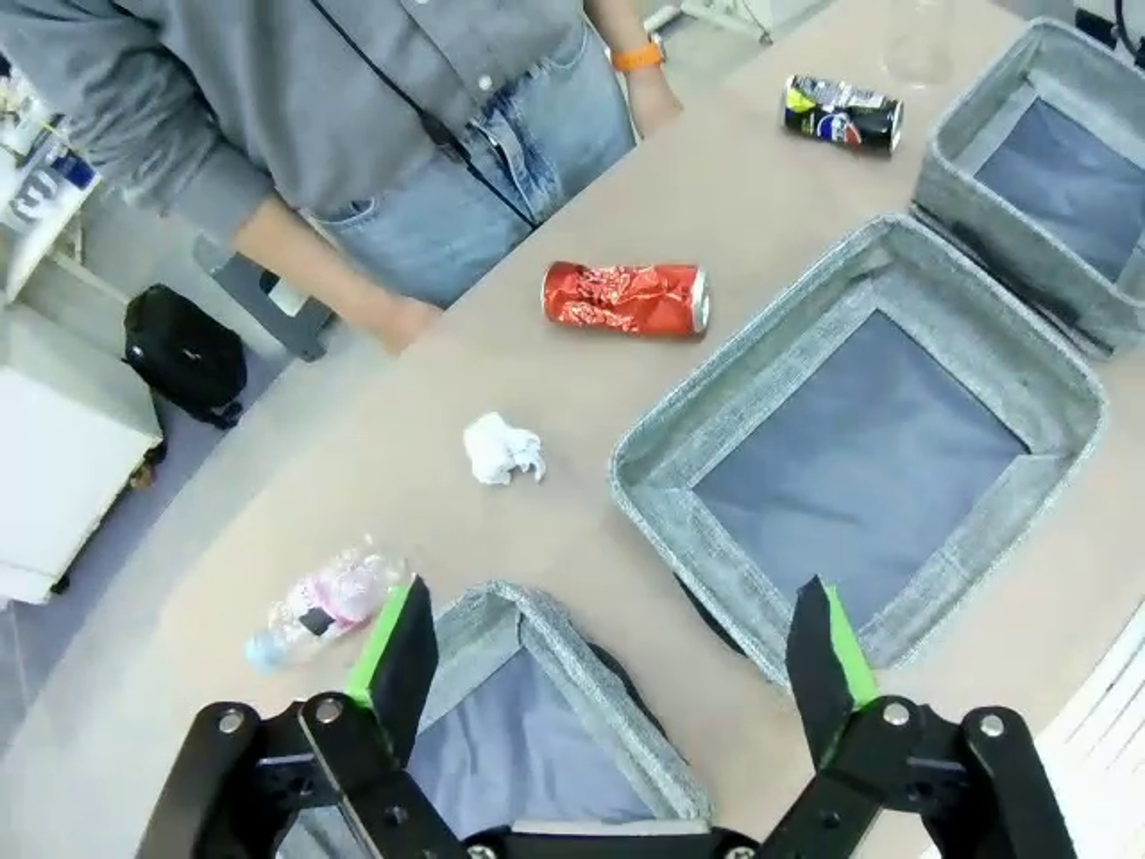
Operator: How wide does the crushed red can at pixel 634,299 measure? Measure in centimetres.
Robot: Around 5.0 centimetres across.
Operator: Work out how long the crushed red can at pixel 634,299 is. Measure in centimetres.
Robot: 13.0 centimetres or so.
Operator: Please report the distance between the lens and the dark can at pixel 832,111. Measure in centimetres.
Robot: Approximately 50.2 centimetres.
